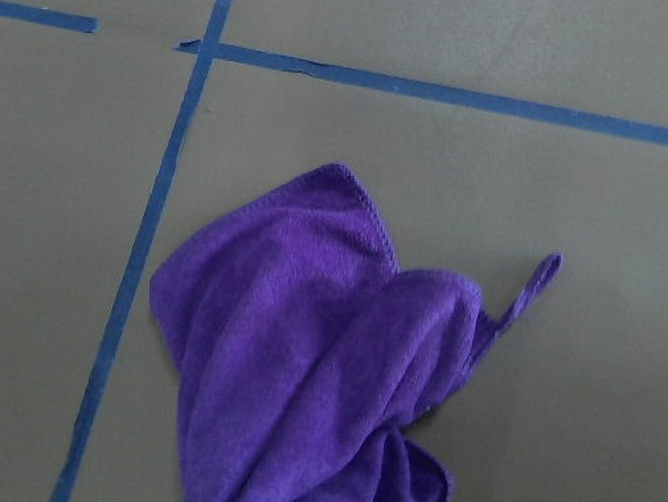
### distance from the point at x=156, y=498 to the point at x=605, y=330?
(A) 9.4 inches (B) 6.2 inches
(A)

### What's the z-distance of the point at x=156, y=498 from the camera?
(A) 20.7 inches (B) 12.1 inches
(B)

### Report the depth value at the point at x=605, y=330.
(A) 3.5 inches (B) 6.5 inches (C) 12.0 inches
(C)

